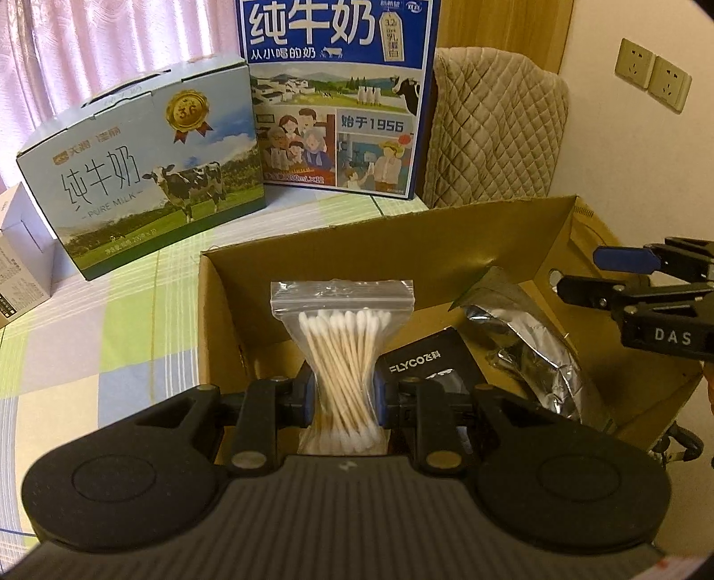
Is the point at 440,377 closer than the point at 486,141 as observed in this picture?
Yes

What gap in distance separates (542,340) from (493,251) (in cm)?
10.6

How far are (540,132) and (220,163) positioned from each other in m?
0.629

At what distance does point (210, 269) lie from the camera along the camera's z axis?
199 millimetres

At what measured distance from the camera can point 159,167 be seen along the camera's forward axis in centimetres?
31.0

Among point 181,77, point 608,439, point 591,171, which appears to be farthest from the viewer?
point 591,171

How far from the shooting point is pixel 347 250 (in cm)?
23.6

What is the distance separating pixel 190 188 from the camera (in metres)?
0.351

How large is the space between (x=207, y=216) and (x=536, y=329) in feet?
1.258

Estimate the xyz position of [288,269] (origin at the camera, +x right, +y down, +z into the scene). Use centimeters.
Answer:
(-4.2, -1.1, 23.4)

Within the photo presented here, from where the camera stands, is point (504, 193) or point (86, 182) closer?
point (86, 182)

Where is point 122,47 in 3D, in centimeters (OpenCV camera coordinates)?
(-80.2, -84.1, 74.2)

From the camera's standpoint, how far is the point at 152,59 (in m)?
0.841

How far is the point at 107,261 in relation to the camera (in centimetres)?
34.6

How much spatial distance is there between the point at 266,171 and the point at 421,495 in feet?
1.526

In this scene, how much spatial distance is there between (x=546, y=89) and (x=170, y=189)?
689 millimetres

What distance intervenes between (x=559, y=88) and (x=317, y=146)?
0.557 m

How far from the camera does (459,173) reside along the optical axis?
1.808 ft

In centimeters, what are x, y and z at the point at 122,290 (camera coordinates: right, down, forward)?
(-27.6, 0.7, 34.1)

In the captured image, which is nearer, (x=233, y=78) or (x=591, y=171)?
(x=233, y=78)

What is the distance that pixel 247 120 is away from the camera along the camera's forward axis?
329 millimetres

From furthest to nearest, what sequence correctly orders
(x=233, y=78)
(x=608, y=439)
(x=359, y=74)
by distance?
(x=359, y=74) → (x=233, y=78) → (x=608, y=439)

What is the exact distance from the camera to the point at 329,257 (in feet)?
0.774
